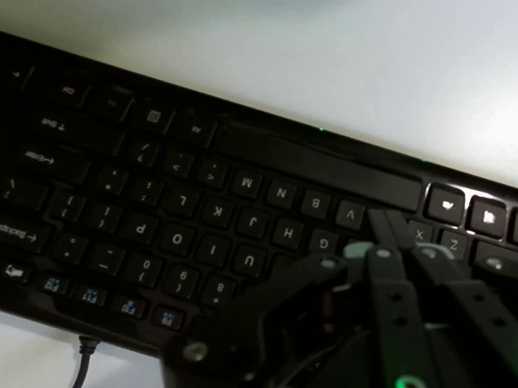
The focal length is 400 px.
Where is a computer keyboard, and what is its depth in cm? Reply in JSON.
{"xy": [251, 224], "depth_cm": 20.4}
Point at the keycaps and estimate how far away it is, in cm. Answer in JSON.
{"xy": [216, 212], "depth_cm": 20.4}
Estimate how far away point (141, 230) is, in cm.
19.9
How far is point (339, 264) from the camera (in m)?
0.121
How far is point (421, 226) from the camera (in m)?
0.209
